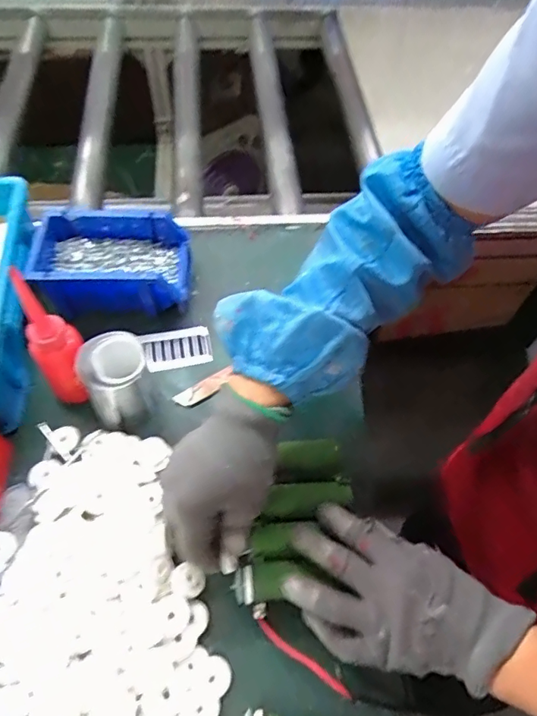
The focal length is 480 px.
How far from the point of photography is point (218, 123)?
5.982ft

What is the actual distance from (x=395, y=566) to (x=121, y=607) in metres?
0.209

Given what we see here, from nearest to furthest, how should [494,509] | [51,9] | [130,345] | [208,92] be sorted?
[130,345]
[494,509]
[51,9]
[208,92]

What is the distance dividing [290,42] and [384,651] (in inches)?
45.81

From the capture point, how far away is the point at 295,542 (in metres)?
0.378

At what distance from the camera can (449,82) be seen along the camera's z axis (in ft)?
3.620

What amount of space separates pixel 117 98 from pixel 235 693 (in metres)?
1.037

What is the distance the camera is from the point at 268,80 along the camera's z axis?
3.068 feet

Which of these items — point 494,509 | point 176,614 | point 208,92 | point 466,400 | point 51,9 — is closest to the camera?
point 176,614

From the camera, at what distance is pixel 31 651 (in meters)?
0.345

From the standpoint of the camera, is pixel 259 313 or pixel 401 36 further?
pixel 401 36

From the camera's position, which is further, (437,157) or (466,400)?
(466,400)

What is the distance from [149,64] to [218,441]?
110.1cm

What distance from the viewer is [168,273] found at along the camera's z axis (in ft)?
1.785

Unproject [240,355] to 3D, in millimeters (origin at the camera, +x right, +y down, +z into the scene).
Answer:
(-21, -2, 363)

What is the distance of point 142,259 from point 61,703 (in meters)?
0.413

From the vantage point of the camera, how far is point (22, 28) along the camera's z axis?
1.017 m

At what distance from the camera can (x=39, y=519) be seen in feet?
1.349

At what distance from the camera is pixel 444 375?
1.493 m

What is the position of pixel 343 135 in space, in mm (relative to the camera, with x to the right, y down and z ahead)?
(299, -882, 1905)

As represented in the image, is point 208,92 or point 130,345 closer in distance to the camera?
point 130,345

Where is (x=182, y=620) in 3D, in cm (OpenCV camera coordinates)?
(-6.7, 20.5, 37.5)

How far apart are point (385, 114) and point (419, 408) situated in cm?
83.9
